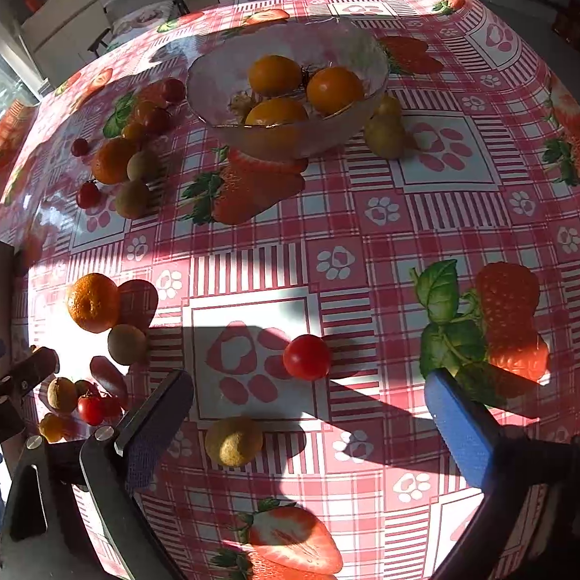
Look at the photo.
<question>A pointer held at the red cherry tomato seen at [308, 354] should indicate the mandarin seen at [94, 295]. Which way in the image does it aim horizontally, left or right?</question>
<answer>Left</answer>
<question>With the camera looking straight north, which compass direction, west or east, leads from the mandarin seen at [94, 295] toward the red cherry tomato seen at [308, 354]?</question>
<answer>East</answer>
